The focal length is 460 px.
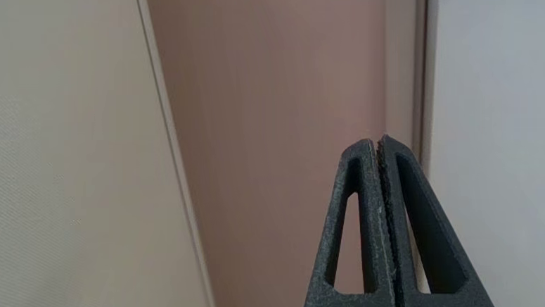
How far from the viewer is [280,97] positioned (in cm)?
57.7

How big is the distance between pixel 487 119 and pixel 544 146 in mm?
85

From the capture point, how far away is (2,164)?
0.804 feet

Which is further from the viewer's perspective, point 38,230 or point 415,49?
point 415,49

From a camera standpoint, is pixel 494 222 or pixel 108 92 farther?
pixel 494 222

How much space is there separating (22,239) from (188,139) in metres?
0.366

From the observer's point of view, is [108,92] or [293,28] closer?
[108,92]

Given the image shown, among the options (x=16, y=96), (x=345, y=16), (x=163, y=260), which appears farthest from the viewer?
(x=345, y=16)

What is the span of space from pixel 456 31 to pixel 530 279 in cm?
38.2

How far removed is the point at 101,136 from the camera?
0.342 meters

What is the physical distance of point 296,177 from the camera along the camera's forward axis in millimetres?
618

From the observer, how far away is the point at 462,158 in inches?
21.51

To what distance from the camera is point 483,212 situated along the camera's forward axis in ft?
1.880

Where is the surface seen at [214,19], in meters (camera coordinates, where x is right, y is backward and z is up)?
(-0.064, -0.548, 0.154)

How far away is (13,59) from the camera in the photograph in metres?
0.260

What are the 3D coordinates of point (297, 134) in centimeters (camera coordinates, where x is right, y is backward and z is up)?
(3.5, -59.4, 2.4)

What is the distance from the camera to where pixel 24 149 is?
10.32 inches

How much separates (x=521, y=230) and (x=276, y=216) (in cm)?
33.9

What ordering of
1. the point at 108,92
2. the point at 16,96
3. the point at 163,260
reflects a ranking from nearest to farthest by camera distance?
the point at 16,96 → the point at 108,92 → the point at 163,260

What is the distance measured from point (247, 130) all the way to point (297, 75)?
0.318 ft

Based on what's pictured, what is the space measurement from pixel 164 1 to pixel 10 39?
30.7cm

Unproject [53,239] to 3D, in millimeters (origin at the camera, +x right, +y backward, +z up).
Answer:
(-123, -278, -49)

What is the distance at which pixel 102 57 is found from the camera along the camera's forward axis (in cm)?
35.4
